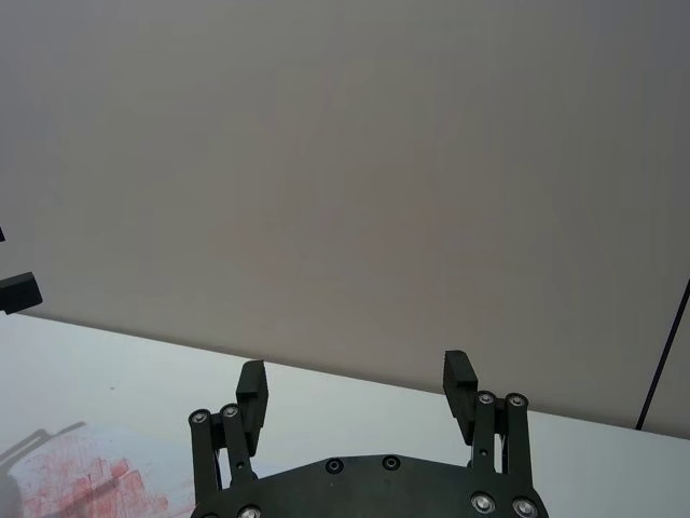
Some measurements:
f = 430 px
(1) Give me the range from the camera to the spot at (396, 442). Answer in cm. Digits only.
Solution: 37.5
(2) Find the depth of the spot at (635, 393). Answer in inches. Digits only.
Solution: 16.6
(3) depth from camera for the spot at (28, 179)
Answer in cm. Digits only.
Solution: 45.9
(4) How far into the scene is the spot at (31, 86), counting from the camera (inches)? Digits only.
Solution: 16.5
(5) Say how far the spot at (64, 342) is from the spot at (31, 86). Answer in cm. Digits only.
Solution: 27.2
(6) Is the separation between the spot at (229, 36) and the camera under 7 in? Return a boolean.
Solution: false
